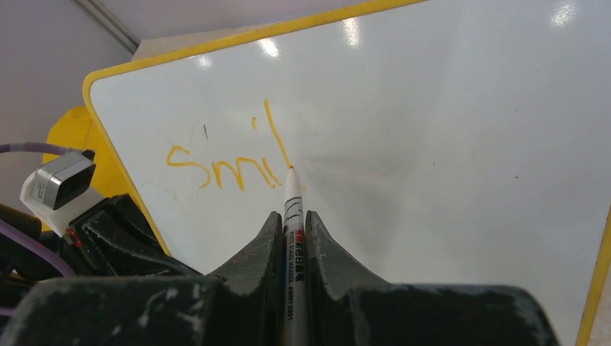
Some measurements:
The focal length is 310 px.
The range from the camera to the surface at [452, 170] is 0.184 m.
Between the surface at [48, 296] and the surface at [140, 16], the more distant from the lens is the surface at [140, 16].
Comparing how far the surface at [334, 59] and the surface at [395, 244] are from the camera, the nearer is the surface at [334, 59].
